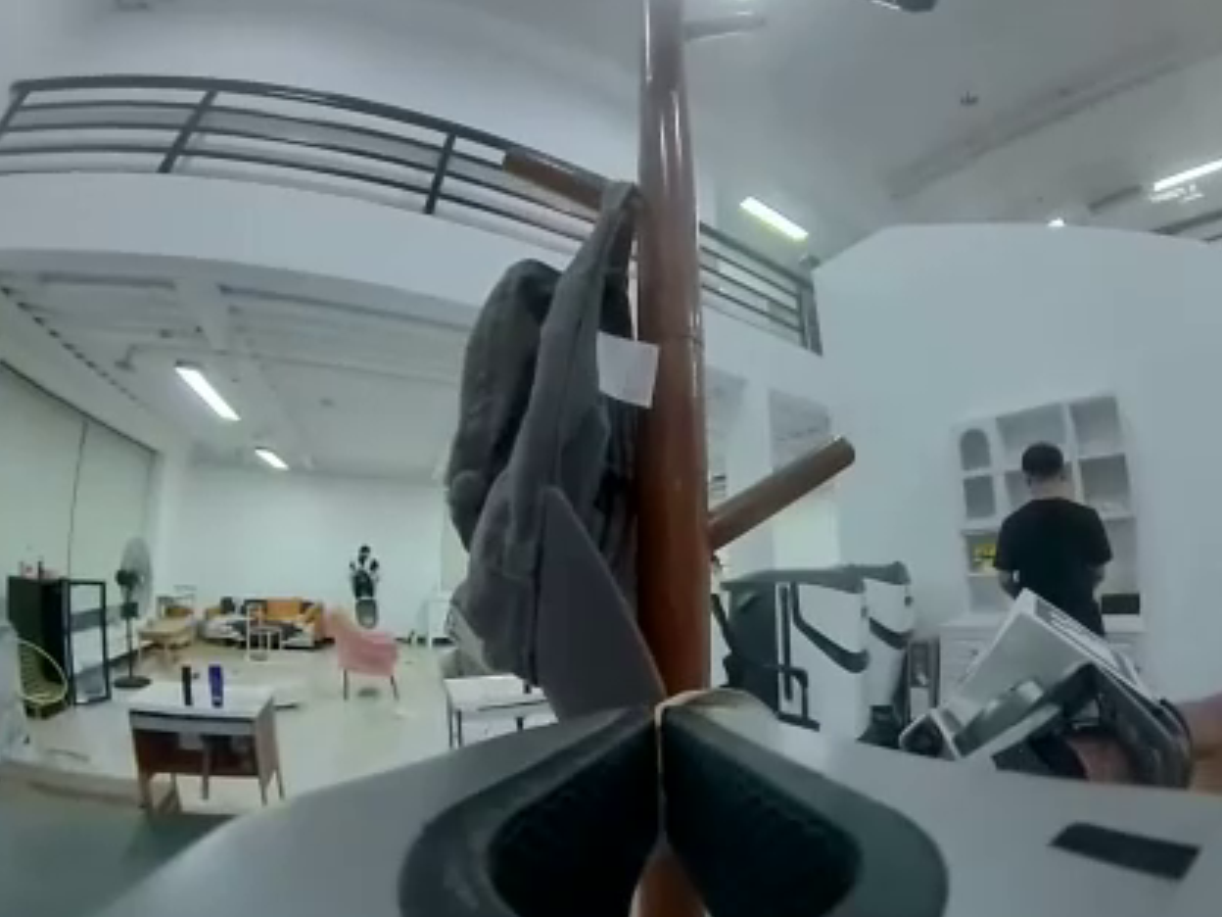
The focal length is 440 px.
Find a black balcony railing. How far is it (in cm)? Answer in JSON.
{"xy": [409, 154], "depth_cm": 200.7}
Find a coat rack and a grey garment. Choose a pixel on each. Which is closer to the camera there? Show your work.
Coat rack: pixel (682, 536), depth ≈ 18.3 cm
Grey garment: pixel (539, 424), depth ≈ 14.4 cm
Compare the depths: 14.4 < 18.3
Closer: grey garment
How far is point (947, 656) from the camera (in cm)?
204.7
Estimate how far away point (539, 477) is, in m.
0.14
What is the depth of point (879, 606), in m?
2.35
